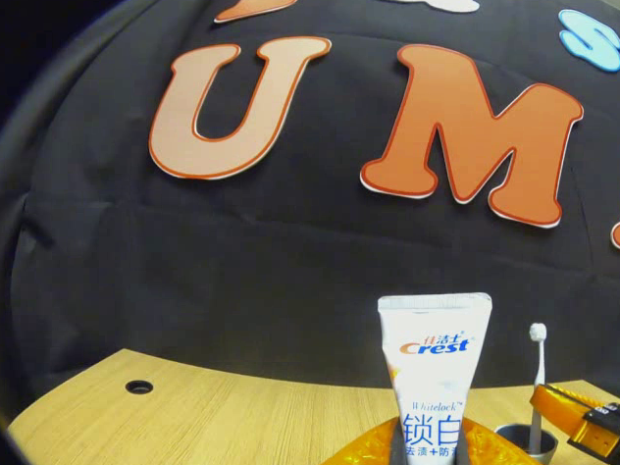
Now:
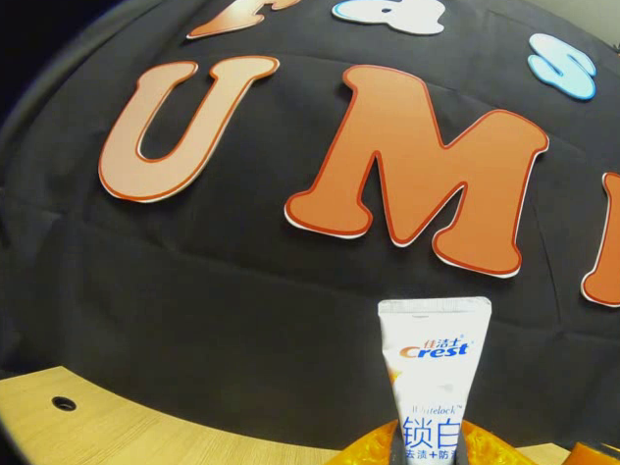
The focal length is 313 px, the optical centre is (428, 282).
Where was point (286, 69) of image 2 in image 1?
[339, 48]
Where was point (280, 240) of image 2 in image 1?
[356, 203]
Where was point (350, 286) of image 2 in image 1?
[423, 239]
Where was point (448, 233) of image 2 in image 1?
[501, 191]
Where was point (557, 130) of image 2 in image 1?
[589, 100]
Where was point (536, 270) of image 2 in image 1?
[573, 220]
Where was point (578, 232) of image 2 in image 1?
[608, 190]
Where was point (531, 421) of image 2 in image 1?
[565, 356]
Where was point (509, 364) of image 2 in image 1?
[551, 303]
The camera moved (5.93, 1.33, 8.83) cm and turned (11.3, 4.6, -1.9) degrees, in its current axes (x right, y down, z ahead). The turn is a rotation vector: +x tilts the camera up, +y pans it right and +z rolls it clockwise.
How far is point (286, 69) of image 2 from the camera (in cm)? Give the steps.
Match in image 1: (339, 48)
Lens distortion: too large to triangulate
Depth by eye ≈ 37.1 cm
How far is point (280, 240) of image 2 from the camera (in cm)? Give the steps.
Match in image 1: (356, 203)
Lens distortion: too large to triangulate
Depth by eye ≈ 40.2 cm
